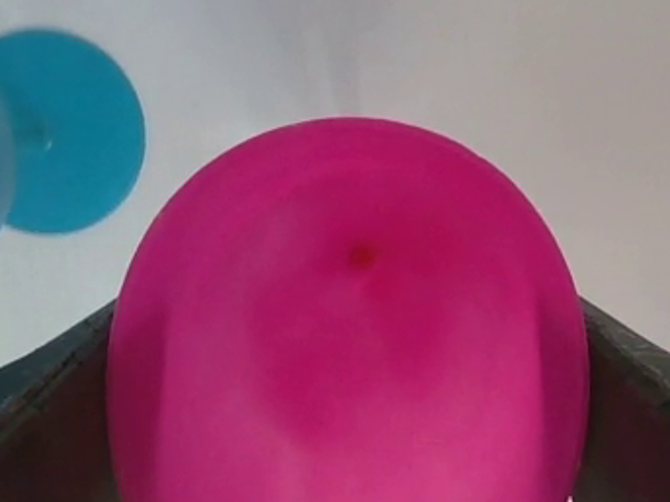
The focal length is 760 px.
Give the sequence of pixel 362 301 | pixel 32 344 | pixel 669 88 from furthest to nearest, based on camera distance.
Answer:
1. pixel 32 344
2. pixel 669 88
3. pixel 362 301

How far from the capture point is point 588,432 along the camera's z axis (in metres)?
0.118

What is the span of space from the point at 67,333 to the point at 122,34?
176 mm

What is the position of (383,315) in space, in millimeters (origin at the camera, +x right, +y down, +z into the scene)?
(8, 10, 116)

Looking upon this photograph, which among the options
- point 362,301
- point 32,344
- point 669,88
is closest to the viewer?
point 362,301

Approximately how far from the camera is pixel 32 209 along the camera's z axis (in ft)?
0.931

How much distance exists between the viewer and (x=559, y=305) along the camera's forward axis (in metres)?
0.120

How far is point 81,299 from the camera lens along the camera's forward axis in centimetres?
29.1

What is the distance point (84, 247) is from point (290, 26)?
11.2cm

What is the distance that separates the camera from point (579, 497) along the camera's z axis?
0.402ft

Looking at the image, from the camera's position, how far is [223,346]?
0.384 feet

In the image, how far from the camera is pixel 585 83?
0.867 feet

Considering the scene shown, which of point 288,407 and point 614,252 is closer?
point 288,407

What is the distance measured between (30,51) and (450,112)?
0.498ft

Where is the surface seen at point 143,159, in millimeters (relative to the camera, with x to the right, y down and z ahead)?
(-70, -34, 279)

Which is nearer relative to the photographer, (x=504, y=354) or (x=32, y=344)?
(x=504, y=354)

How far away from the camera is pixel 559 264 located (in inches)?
4.71

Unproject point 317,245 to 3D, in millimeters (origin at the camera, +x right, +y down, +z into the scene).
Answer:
(-3, -1, 115)

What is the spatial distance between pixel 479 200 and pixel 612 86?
0.173 meters

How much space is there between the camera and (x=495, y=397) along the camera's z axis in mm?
118

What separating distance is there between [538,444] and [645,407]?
28 millimetres

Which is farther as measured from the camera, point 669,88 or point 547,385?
point 669,88

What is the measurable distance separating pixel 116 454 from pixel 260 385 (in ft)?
0.079
